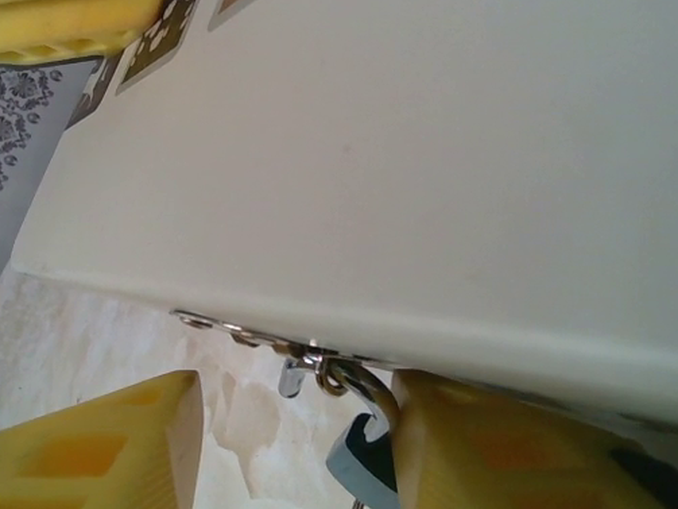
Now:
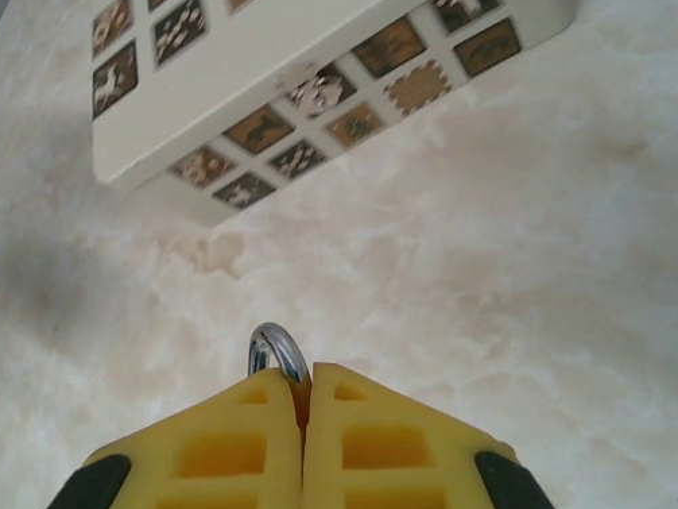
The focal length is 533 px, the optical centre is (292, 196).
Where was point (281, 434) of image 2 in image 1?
on the gripper
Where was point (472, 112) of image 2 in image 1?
out of view
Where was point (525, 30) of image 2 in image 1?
out of view
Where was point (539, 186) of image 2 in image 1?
out of view
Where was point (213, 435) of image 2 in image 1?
on the gripper
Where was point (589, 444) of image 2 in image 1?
out of view
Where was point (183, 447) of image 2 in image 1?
on the gripper
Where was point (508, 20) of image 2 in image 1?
out of view
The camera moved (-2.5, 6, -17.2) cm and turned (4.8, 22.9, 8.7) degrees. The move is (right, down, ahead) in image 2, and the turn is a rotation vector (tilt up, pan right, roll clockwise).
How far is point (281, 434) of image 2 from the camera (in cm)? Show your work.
Same point in image 1: it moves with the camera, so can't triangulate
Depth ≈ 6.8 cm
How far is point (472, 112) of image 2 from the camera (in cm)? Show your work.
Same point in image 1: out of view, so can't triangulate
Depth ≈ 26.4 cm
